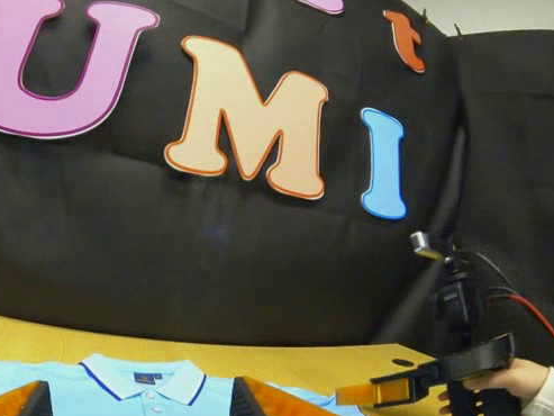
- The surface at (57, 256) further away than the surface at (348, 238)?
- no
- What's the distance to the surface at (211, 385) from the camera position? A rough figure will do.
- 394 mm
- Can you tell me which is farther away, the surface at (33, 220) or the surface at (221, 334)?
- the surface at (221, 334)
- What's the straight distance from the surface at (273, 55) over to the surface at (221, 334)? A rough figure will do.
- 612 mm
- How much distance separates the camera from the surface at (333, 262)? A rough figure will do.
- 699 mm
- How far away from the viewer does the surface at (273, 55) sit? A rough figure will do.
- 676 mm
